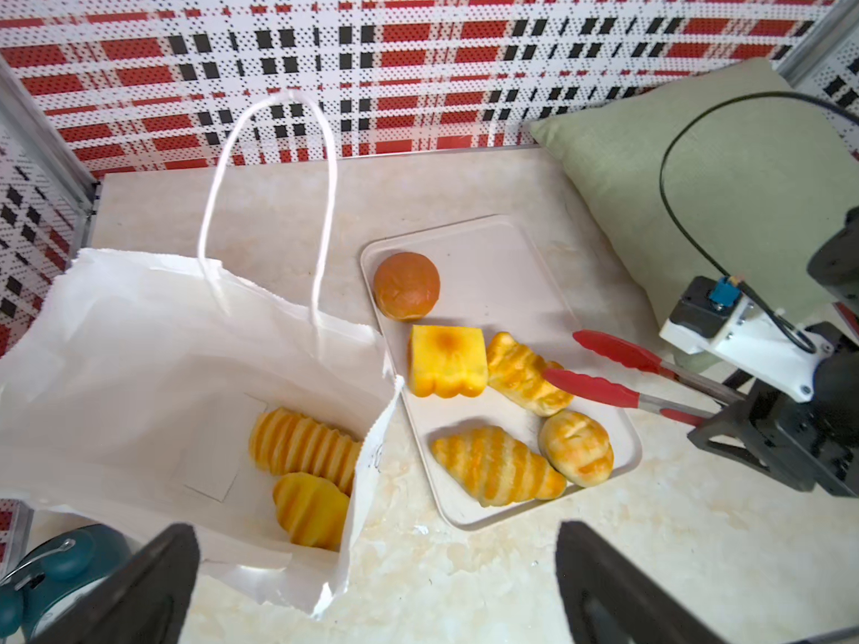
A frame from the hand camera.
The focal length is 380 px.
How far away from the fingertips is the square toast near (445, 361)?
The gap is 36.2 cm.
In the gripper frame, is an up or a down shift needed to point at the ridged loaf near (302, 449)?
For pointing at the ridged loaf near (302, 449), the required vertical shift in the gripper's frame is down.
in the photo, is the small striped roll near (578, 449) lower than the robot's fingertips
No.
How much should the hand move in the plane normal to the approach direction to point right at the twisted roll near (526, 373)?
The gripper should go 18.5 cm to the right and 16.2 cm down.
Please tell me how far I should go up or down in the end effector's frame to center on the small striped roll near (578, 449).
Go 20.9 cm down.
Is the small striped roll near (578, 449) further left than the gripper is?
No.
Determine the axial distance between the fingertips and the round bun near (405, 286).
Approx. 40.1 cm.
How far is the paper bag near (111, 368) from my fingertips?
approx 27.9 cm
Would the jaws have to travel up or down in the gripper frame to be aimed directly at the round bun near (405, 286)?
In the end effector's frame, pointing straight at the round bun near (405, 286) requires the gripper to move down.
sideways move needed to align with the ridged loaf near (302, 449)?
Around 7.7 cm to the left.
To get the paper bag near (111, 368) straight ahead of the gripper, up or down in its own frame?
In the gripper's frame, the vertical direction toward the paper bag near (111, 368) is down.
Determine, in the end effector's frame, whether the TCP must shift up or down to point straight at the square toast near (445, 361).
It's down.
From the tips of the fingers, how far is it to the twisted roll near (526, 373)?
Roughly 40.4 cm.
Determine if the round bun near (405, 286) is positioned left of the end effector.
No.
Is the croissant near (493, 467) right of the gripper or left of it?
It's right for the croissant near (493, 467).
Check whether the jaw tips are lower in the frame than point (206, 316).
Yes.
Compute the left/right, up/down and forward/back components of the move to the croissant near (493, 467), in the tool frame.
Using the gripper's own axes, the move from the fingertips to the croissant near (493, 467) is 12.7 cm to the right, 21.5 cm down and 23.1 cm forward.
